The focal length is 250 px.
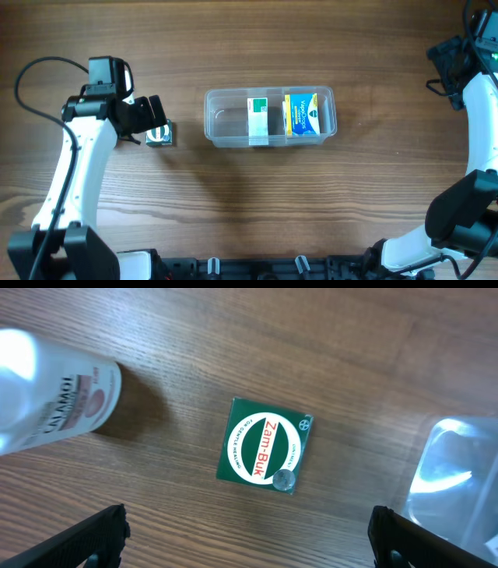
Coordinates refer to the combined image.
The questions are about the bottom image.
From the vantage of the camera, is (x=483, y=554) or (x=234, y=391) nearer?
(x=234, y=391)

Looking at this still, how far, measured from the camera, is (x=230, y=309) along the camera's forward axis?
203 millimetres

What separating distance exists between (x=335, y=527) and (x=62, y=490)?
24.2cm

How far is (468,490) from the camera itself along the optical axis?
232 mm

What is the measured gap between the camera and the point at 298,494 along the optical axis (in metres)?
0.224

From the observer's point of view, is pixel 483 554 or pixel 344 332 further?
pixel 483 554

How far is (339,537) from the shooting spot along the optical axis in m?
0.231

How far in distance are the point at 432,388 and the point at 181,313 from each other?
0.730ft

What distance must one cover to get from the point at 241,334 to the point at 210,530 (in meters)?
0.171

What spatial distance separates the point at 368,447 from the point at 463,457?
9.1 cm

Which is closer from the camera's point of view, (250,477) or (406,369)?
(250,477)

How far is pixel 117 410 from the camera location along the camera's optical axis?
0.207 metres

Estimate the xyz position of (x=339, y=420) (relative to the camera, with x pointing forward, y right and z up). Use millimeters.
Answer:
(218, 77, 7)

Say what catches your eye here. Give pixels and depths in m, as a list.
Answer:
- green box (265,447): 0.191 m
- white bottle (54,389): 0.124 m

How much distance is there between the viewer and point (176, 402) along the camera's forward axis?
0.209 metres

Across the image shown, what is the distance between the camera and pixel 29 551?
2.40 inches

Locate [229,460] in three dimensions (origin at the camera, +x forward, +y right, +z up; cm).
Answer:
(19.1, -1.5, -2.4)

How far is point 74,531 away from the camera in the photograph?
7.0 cm
